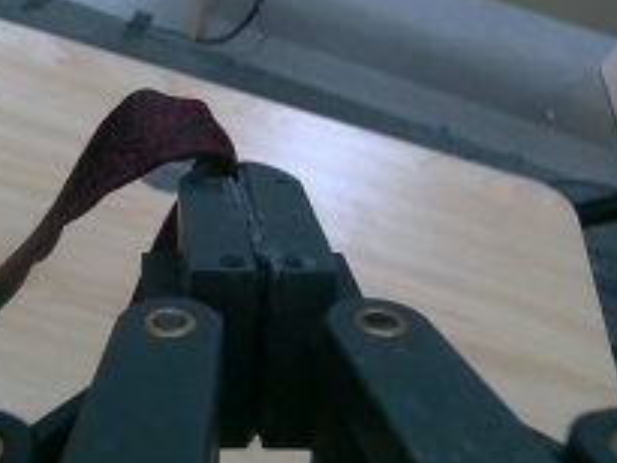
Where along the depth axis is the surface at column 615, row 254, counting from the camera? No need to be exact.
1.5 meters
Where along the depth axis is the surface at column 452, row 7, counting from the camera? No need to be exact.
2.2 meters
Where along the depth axis is the surface at column 600, row 163, counting from the camera? No need to be exact.
1.8 meters
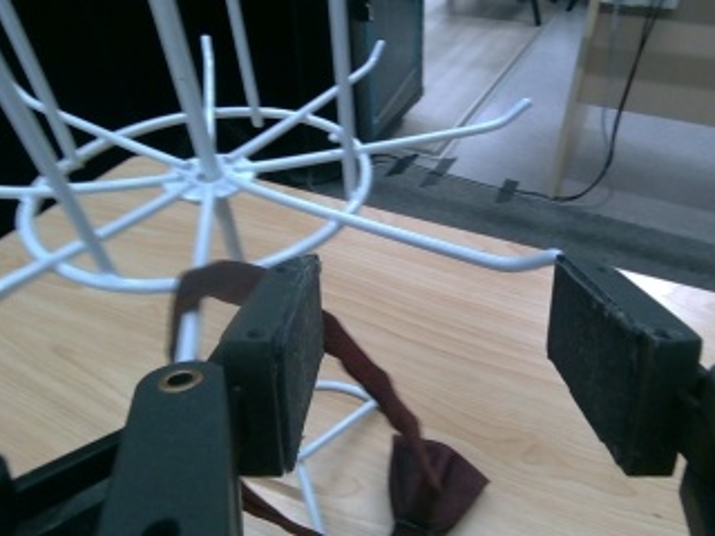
Where along the depth axis is the surface at column 700, row 304, counting from the camera? No need to be exact.
0.4 meters
Where along the depth axis is the surface at column 608, row 139, counting from the camera? No need to be exact.
1.8 meters
Where along the depth axis is the surface at column 126, row 405, counting from the camera? No need to be exact.
0.3 meters
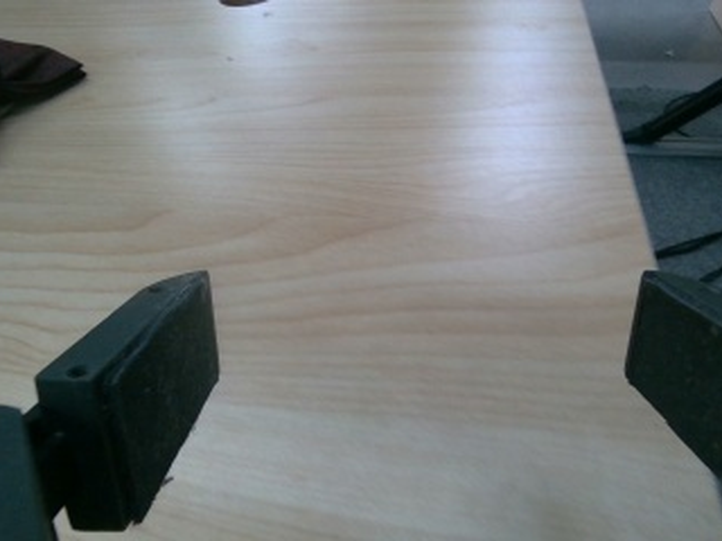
Where along the depth axis is the surface at column 693, row 210, counting from the camera? No need to be exact.
1.1 meters
Where along the depth axis is the surface at column 461, row 260, counting from the camera? No need to be exact.
0.2 meters
Where along the depth axis is the surface at column 355, row 300, counting from the camera? No need to be exact.
0.2 meters
